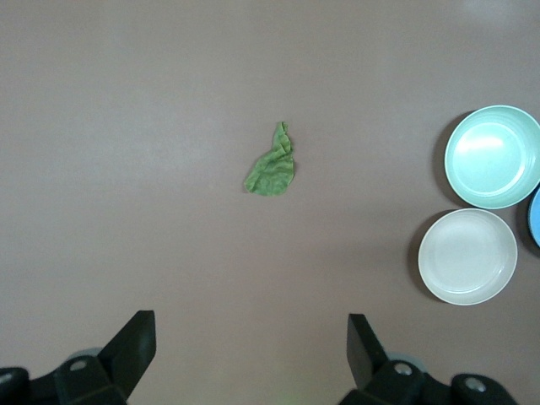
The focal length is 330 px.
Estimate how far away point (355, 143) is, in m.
0.65
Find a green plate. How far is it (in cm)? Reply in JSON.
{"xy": [494, 157], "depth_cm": 64.4}
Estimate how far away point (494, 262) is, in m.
0.66
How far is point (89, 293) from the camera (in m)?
0.68
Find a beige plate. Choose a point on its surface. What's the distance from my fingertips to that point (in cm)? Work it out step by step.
Where the fingertips would meet: at (252, 329), depth ~ 16.4 cm
Beige plate: at (468, 256), depth ~ 66.4 cm
Ahead = object depth - fingertip depth = 66.4 - 16.4 = 50.0 cm
Right of the fingertips ~ 41.1 cm
Down from the fingertips ~ 4.0 cm
Straight-line distance = sqrt(ahead**2 + right**2 + down**2) = sqrt(50.0**2 + 41.1**2 + 4.0**2) = 64.8 cm
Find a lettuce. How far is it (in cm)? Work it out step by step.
Position in the image: (272, 168)
Opposite edges: (263, 155), (294, 173)
Apparent size = sqrt((294 - 263)**2 + (173 - 155)**2) = 36 px
True size ~ 6.9 cm
Depth = focal length * true size / apparent size = 330 * 6.9 / 36 = 63.2 cm
